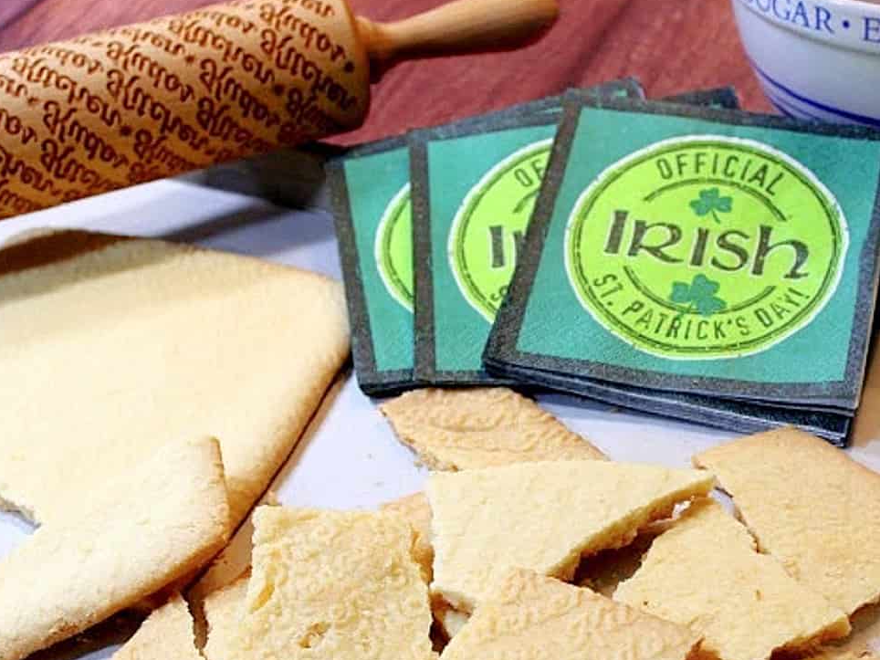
[request] distance from camera to the large shortbread wedge located at (543, 518), in inches?
[reply] 26.8
[request] What is the distance between pixel (326, 640) and the large shortbread wedge located at (543, 518), measured point to point, in inches?
[reply] 3.4
[request] Quick check: how far is pixel (31, 324) from the stack of napkins located at (623, 256), in inches?
[reply] 9.2
[request] Camera-to-pixel (31, 324) range, in inches?
[reply] 31.5
[request] What distance is the stack of napkins from the camera at, in inches?
[reply] 30.2
[request] As seen in the photo, which lies farther from the camera: pixel (455, 165) or pixel (326, 640)?
[reply] pixel (455, 165)
